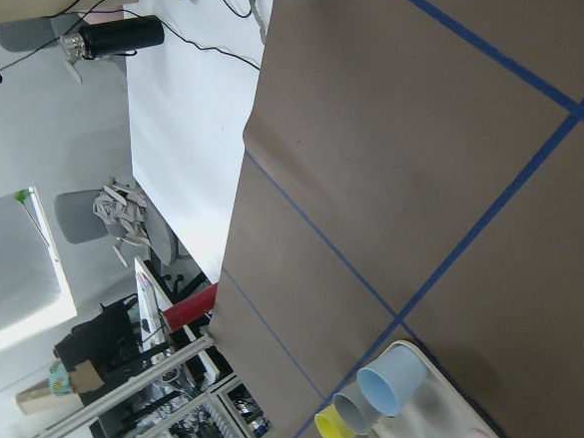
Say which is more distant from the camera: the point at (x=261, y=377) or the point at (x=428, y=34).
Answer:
the point at (x=261, y=377)
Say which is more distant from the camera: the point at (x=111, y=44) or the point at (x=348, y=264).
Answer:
the point at (x=111, y=44)
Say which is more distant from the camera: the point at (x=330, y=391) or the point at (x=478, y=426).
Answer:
the point at (x=330, y=391)
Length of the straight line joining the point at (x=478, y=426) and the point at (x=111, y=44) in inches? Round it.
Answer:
42 inches
